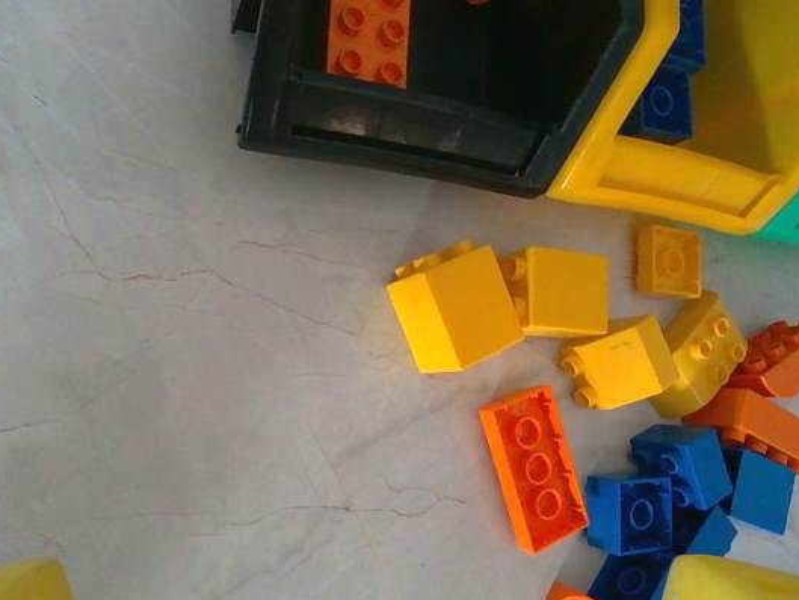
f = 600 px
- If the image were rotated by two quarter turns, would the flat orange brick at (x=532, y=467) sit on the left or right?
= left
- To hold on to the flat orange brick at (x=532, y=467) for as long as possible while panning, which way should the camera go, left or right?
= right
